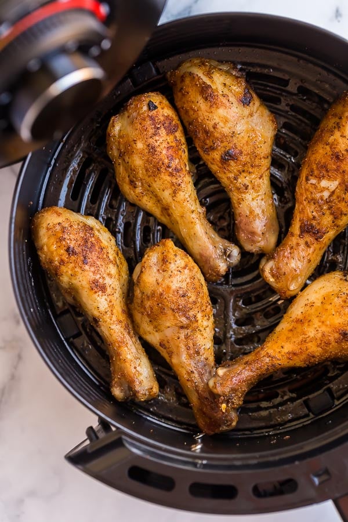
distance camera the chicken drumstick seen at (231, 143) Roughly 50.3 centimeters.
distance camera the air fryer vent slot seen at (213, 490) Roughly 47.8 centimeters.
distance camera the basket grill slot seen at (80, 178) Roughly 54.1 centimeters.
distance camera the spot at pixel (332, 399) Roughly 52.2 centimeters.
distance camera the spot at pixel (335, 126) Roughly 49.5 centimeters.
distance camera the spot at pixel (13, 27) Roughly 37.2 centimeters.
